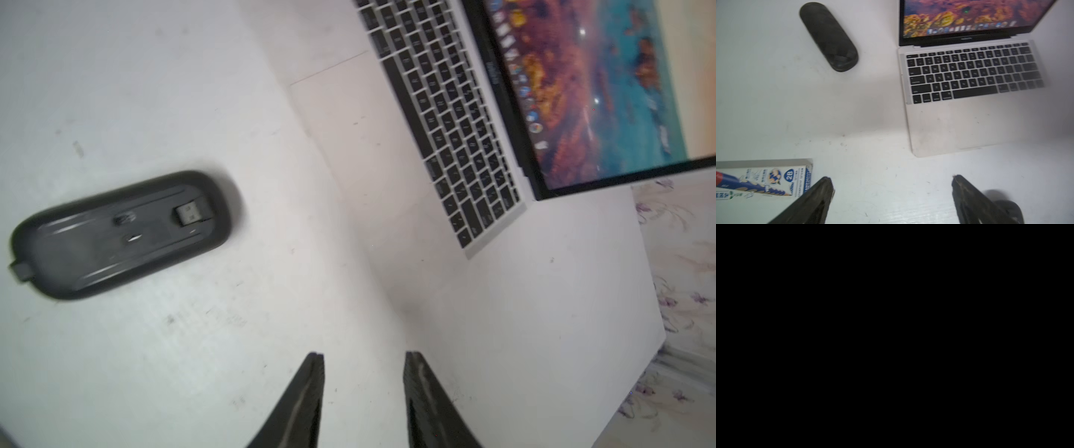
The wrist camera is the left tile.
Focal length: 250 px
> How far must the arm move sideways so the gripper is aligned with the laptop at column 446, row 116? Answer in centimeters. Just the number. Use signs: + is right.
8.6
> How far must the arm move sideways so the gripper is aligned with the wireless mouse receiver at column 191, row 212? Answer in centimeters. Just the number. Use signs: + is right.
-11.7
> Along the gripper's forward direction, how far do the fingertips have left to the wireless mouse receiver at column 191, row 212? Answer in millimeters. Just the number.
93
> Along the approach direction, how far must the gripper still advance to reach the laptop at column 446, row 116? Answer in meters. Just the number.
0.216
